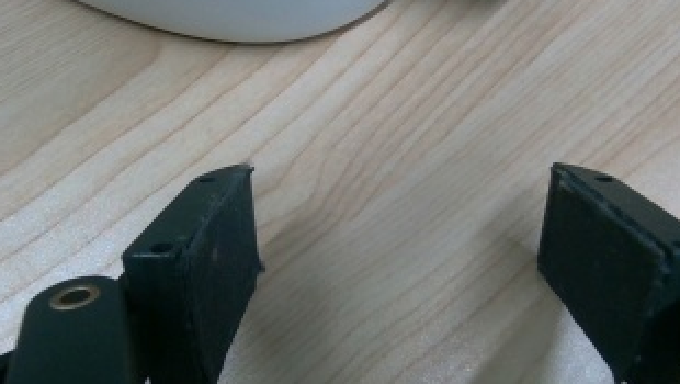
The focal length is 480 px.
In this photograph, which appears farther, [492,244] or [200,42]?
[200,42]

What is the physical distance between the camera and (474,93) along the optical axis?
12.6cm

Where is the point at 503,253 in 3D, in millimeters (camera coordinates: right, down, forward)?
(37, 14, 104)

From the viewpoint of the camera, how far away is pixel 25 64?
0.137 m

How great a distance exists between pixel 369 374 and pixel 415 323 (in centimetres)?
1.4

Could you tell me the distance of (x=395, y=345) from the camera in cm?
9.6

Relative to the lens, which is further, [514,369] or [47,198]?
[47,198]

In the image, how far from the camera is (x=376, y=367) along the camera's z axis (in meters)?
0.094

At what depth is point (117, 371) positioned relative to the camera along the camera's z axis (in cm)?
5.5

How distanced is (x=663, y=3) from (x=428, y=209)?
103 millimetres

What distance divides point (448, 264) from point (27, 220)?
0.319ft

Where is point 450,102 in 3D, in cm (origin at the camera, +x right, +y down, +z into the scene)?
(2.9, -2.4, 12.5)

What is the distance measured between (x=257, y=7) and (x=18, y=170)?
0.071 m

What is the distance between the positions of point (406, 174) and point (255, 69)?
52 mm

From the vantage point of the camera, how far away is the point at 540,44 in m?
0.134

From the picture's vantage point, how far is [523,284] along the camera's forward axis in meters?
0.101

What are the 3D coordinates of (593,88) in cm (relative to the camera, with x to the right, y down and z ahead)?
(6.9, -2.8, 12.6)

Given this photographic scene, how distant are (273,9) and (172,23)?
1.19 inches

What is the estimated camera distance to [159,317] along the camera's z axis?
2.71 inches

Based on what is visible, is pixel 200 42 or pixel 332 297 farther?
pixel 200 42

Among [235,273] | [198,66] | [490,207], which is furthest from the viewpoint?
[198,66]

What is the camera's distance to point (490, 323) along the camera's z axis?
0.097 m

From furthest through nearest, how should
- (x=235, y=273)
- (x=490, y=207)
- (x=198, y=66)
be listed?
(x=198, y=66), (x=490, y=207), (x=235, y=273)
